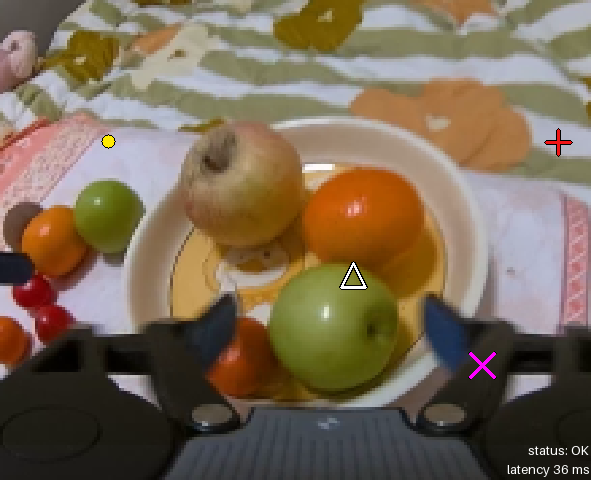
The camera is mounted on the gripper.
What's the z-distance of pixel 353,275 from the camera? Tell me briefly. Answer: Depth: 6.2 in.
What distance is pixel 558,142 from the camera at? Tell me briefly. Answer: The camera is 17.6 in from pixel 558,142.
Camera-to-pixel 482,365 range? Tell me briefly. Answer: About 2.8 in from the camera.
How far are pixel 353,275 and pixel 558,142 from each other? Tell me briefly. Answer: Around 18.4 in.
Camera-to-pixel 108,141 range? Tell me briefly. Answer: Pixel 108,141 sits about 15.2 in away.
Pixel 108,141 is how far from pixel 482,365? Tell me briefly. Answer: Estimated: 16.4 in.
